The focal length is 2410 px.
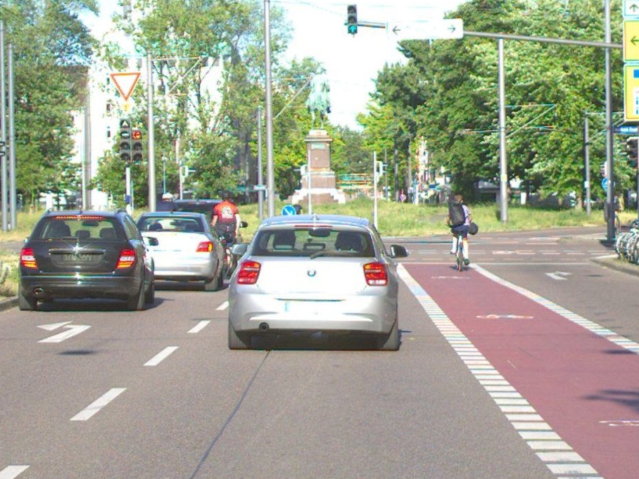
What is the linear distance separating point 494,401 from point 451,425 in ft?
7.16

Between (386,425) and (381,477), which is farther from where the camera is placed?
(386,425)

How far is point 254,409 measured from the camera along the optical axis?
18.1 meters

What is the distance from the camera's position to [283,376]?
2143 centimetres

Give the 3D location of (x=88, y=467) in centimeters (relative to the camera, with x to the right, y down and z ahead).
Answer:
(-133, 131, 1394)

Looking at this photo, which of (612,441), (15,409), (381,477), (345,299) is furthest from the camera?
(345,299)

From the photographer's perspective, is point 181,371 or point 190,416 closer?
point 190,416

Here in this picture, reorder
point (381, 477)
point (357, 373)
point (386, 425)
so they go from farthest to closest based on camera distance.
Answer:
point (357, 373) > point (386, 425) > point (381, 477)

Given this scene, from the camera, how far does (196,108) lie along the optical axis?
60255 millimetres

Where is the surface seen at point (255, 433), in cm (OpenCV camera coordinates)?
(-42, 128, 1605)

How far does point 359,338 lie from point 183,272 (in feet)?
57.8

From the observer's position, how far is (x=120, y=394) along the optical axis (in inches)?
762

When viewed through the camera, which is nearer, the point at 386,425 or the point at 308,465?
the point at 308,465

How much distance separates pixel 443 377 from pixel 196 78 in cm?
3917

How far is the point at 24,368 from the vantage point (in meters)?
21.9

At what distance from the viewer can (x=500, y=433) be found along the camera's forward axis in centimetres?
1628

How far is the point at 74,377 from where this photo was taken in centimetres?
2107

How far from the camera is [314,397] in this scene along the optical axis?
19299 millimetres

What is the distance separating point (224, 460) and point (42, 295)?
74.1 feet

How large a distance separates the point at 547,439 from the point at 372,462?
188cm

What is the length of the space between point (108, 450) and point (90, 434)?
3.55 ft

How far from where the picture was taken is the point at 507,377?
850 inches

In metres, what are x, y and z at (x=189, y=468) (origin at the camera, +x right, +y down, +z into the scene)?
(-0.76, 1.32, 14.08)
